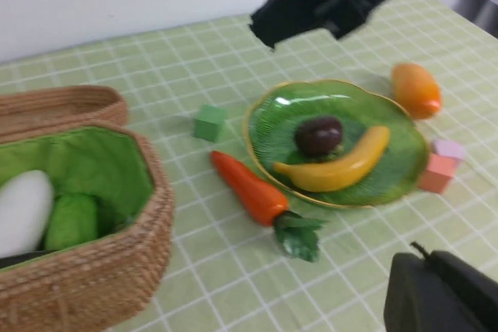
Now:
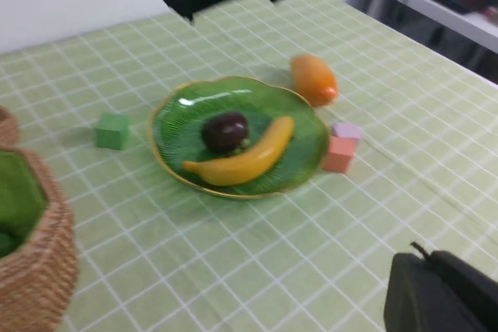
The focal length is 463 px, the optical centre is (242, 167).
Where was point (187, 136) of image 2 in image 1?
[280, 136]
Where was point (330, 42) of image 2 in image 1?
[435, 53]
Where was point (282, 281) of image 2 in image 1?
[365, 299]
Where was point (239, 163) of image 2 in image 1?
[330, 170]
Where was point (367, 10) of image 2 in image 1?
[475, 20]
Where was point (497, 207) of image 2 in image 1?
out of view
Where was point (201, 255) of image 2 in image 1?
[285, 259]
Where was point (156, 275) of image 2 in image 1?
[240, 271]
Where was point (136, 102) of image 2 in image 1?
[233, 96]
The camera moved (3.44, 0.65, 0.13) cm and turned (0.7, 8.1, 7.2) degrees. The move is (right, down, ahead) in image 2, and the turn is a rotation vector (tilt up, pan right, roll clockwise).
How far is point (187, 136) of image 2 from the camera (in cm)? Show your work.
Match in image 1: (280, 136)
Lens distortion: small
Without the rotation = (280, 136) rotated by (-0.7, -8.1, -7.2) degrees = (211, 141)
Shift in x = 211 - 187 = 24 px
Pixels from centre = 211 - 242 = -31 px
Depth = (focal length * move right - pixels from centre * move ahead) / shift = (463 * 3.44 - (-31) * 0.13) / 24 = (1592.72 - (-4.03)) / 24 = 1596.75 / 24 = 66.5 cm
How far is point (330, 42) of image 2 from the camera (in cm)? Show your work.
Match in image 1: (435, 53)
Lens distortion: small
Without the rotation = (435, 53) rotated by (-0.7, -8.1, -7.2) degrees = (347, 46)
Shift in x = 347 - 330 = 17 px
Pixels from centre = 347 - 242 = 105 px
Depth = (focal length * move right - pixels from centre * move ahead) / shift = (463 * 3.44 - 105 * 0.13) / 17 = (1592.72 - 13.65) / 17 = 1579.07 / 17 = 92.9 cm
